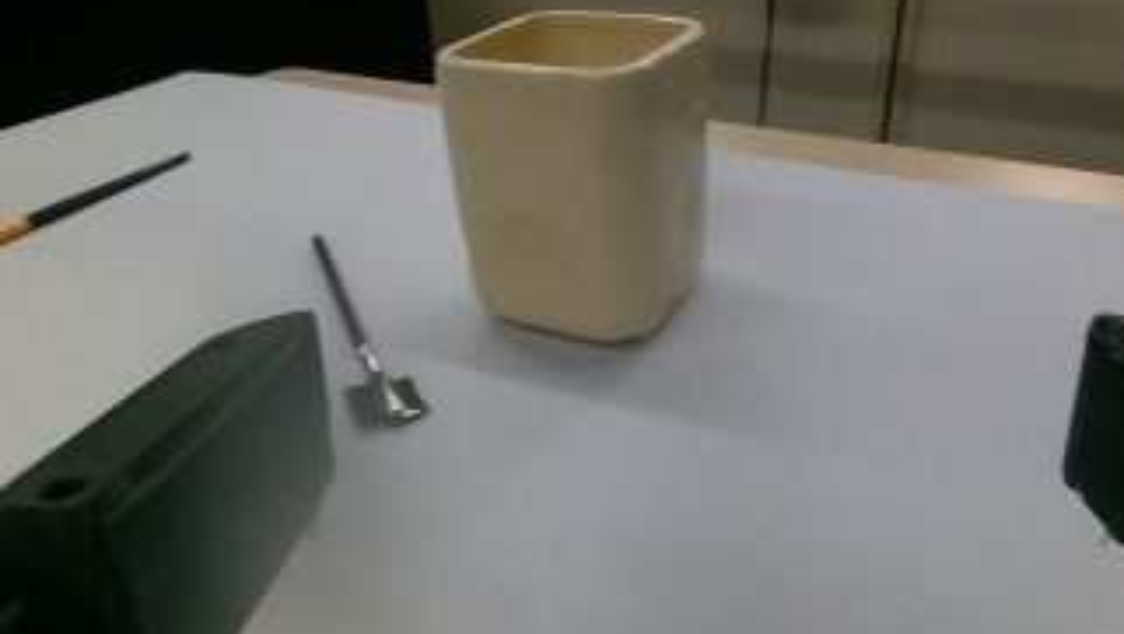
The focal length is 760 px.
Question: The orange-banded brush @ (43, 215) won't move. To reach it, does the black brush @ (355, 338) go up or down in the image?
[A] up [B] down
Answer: [A]

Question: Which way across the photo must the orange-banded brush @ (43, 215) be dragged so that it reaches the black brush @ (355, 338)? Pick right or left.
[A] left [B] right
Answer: [B]

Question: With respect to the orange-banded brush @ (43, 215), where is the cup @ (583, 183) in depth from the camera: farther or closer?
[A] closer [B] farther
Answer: [A]

